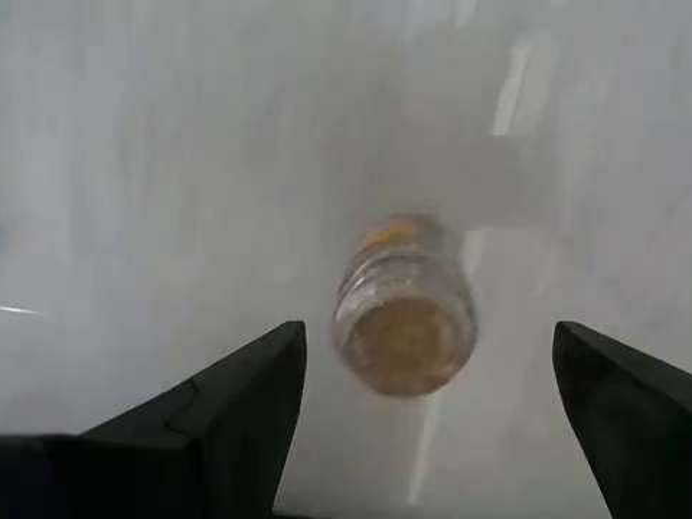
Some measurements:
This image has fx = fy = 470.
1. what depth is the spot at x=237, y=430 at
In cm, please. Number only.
7.0
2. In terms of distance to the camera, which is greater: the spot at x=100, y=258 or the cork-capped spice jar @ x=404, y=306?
spot at x=100, y=258
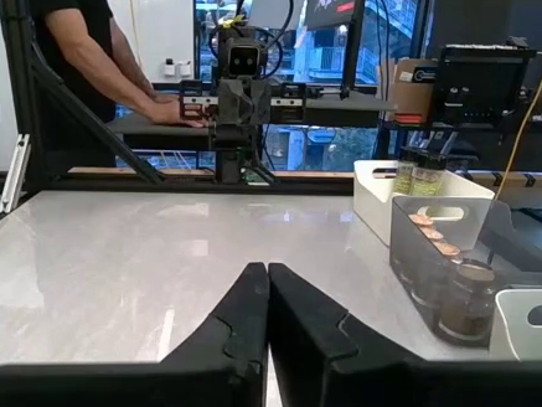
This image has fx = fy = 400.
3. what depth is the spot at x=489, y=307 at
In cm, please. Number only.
36.7
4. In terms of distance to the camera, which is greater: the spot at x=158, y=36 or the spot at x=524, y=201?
spot at x=524, y=201
